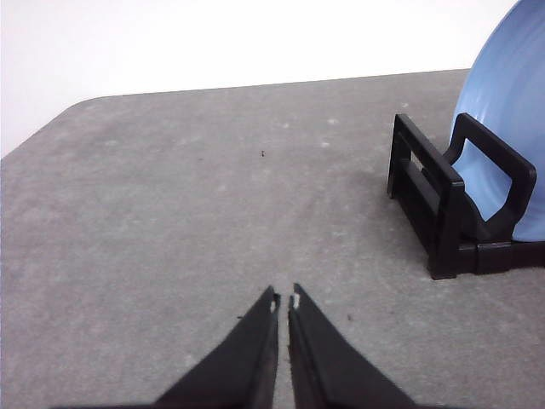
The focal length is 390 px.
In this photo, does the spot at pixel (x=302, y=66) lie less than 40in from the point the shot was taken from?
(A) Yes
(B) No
A
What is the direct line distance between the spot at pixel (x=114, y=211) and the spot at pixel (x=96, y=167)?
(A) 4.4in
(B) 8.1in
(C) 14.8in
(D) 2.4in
A
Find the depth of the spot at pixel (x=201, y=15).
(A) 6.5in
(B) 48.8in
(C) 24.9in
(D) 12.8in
C
